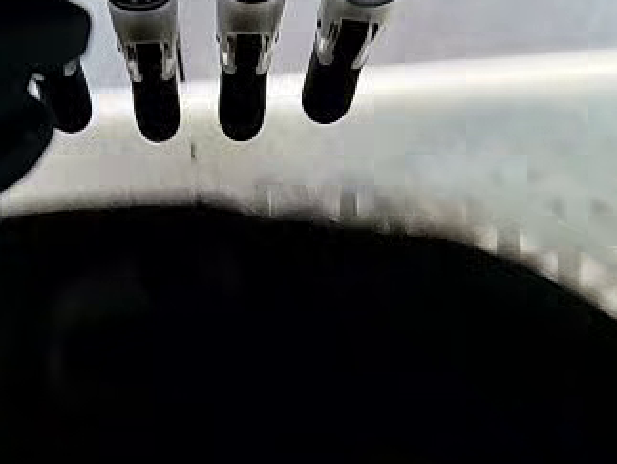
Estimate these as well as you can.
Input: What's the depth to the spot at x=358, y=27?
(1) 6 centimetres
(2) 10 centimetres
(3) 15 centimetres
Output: 3
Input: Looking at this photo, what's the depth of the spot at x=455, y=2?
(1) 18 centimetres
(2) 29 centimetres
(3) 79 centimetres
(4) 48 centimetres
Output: 4
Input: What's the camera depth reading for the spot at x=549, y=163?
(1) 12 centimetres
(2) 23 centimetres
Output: 2
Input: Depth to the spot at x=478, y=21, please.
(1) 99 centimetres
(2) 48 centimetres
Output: 2
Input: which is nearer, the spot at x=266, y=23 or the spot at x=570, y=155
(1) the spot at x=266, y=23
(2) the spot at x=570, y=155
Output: 1
